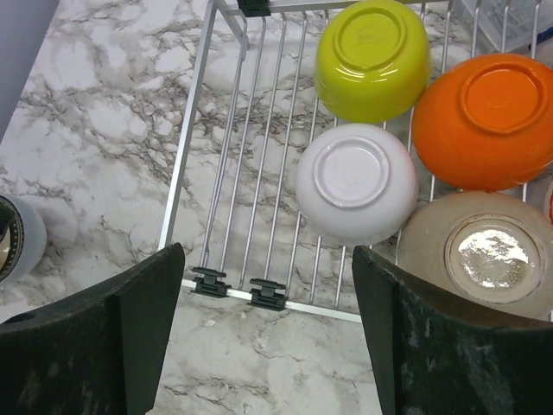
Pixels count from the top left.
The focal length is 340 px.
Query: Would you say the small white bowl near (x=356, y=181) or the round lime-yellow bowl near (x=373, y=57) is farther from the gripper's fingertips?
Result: the round lime-yellow bowl
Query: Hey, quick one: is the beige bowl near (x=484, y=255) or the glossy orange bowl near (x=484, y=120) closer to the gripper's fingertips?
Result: the beige bowl
